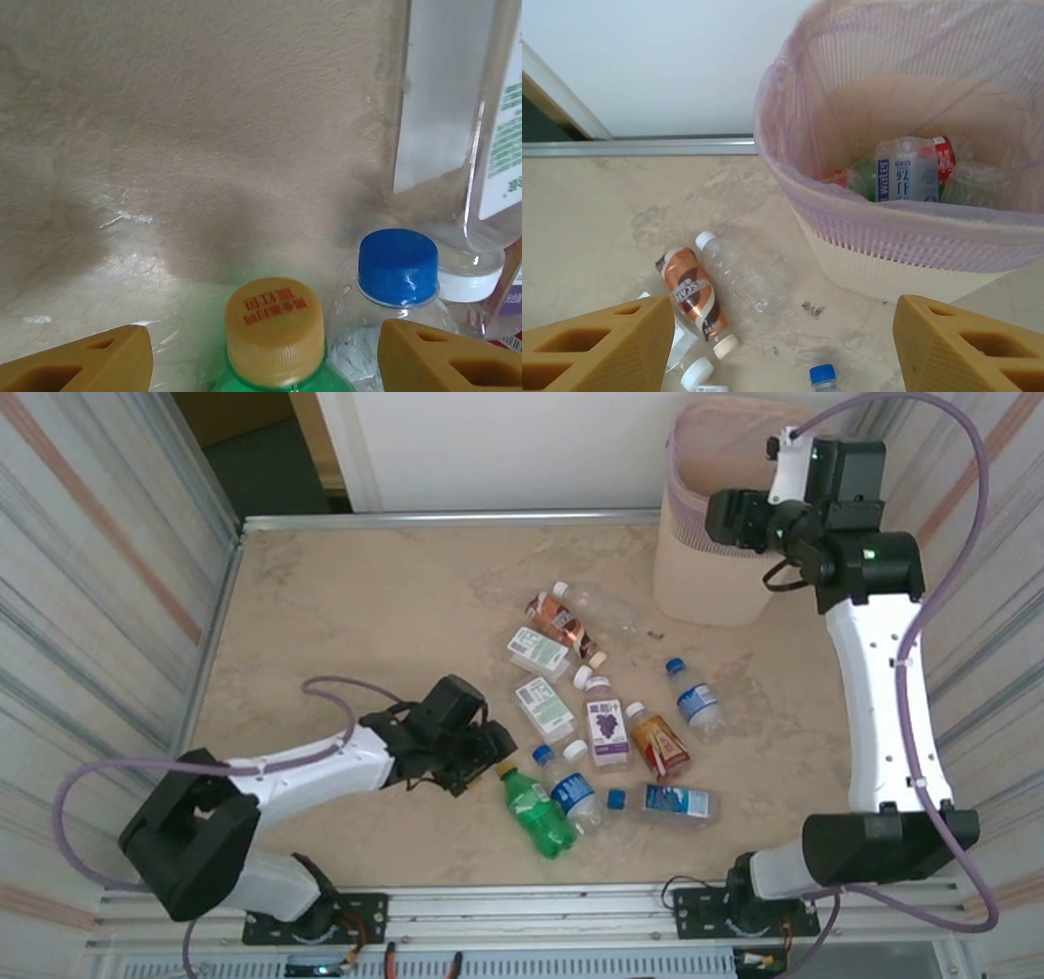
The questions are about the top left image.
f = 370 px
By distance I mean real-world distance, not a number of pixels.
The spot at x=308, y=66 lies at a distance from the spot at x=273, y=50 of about 1.5 cm.
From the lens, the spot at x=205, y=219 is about 12.2 cm away.
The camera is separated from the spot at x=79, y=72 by 8.8 cm.
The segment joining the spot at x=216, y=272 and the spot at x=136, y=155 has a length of 5.3 cm.
